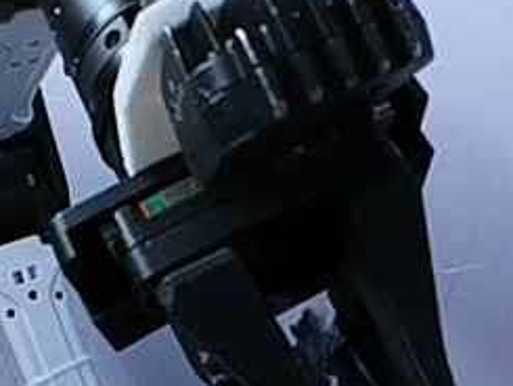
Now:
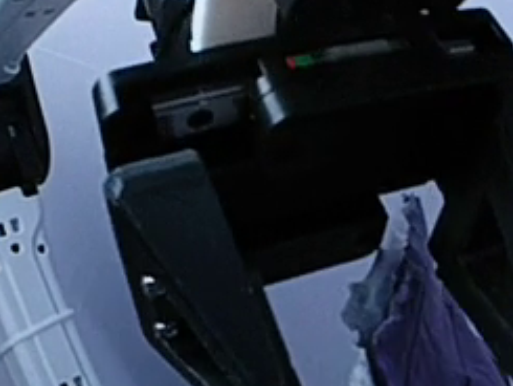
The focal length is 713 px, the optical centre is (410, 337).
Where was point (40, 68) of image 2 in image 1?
[53, 112]
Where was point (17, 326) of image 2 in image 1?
[34, 371]
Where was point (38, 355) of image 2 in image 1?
out of view
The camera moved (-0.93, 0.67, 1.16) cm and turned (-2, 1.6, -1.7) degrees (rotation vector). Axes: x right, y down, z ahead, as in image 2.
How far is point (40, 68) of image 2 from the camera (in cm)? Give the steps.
Match in image 1: (53, 112)
Lens distortion: too large to triangulate
Estimated depth ~ 52.2 cm
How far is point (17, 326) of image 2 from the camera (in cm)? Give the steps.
Match in image 1: (34, 371)
Lens distortion: too large to triangulate
Estimated depth ~ 38.2 cm
